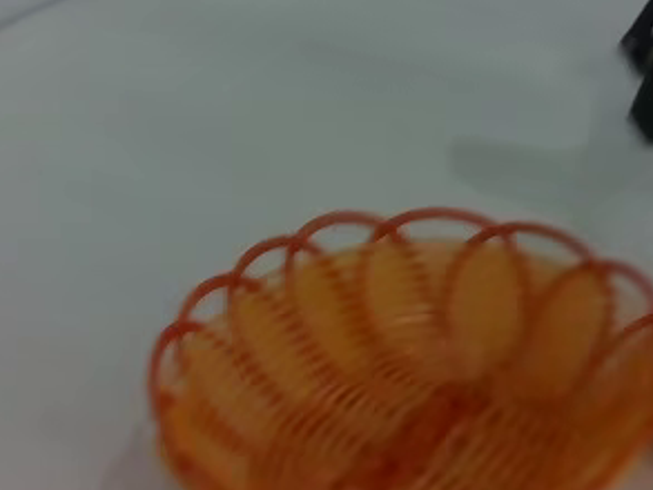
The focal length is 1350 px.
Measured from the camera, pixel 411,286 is 45 cm away.
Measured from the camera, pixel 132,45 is 70 cm away.
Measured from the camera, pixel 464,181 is 60 cm away.
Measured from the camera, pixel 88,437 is 41 cm away.
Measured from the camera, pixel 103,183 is 56 cm away.
